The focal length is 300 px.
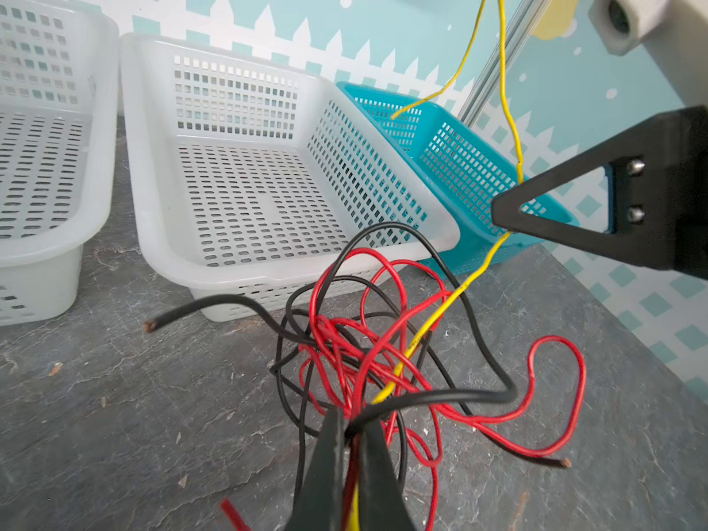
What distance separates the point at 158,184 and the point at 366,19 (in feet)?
1.566

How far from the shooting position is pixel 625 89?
517 millimetres

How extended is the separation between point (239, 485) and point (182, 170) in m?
0.316

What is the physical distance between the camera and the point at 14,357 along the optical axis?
0.187 meters

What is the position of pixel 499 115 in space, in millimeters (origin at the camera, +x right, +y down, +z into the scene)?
(341, -332, 704)

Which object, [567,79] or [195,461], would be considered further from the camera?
[567,79]

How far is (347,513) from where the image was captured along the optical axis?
0.076 metres

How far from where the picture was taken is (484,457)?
0.884 ft

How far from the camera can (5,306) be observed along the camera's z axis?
0.560 ft

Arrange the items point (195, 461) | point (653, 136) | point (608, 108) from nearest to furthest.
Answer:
1. point (653, 136)
2. point (195, 461)
3. point (608, 108)

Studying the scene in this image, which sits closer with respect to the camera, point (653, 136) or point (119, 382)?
point (653, 136)

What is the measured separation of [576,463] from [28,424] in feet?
1.442

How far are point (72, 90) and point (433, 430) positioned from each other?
0.513 m

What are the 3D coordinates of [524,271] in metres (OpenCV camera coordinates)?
(0.285, 0.008, 0.510)

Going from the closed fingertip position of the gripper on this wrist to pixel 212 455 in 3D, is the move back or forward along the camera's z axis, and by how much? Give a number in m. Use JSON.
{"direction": "forward", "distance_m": 0.100}

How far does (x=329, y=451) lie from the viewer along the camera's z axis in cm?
7.5

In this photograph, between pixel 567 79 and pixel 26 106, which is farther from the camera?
pixel 567 79

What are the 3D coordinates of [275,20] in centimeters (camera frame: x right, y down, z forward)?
(-11.9, -34.4, 43.0)

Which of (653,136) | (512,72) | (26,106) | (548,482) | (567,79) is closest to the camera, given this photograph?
(653,136)

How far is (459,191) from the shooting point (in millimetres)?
571

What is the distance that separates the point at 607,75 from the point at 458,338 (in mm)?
547

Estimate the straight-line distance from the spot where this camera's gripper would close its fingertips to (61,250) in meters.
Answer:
0.153

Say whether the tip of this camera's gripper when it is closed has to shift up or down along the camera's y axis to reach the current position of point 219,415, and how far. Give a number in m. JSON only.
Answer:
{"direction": "down", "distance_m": 0.052}

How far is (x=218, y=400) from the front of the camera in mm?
217

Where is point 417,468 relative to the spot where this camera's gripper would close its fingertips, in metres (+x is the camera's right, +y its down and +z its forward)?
(0.053, 0.102, 0.145)

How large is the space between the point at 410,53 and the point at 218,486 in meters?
0.684

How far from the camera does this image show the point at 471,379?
12.60 inches
